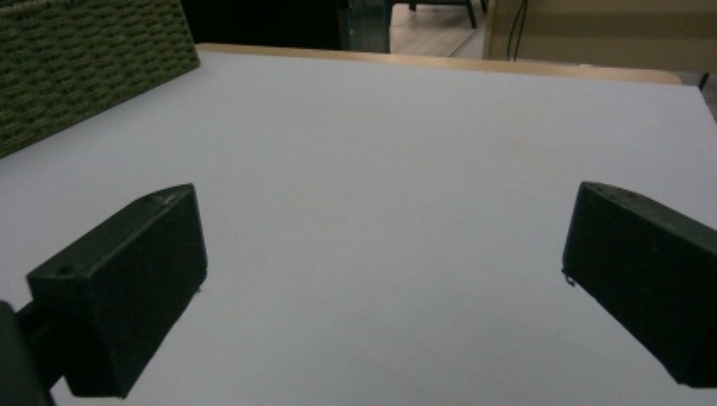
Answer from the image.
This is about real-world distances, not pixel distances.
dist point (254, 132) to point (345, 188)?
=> 142 millimeters
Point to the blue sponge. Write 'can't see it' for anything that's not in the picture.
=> can't see it
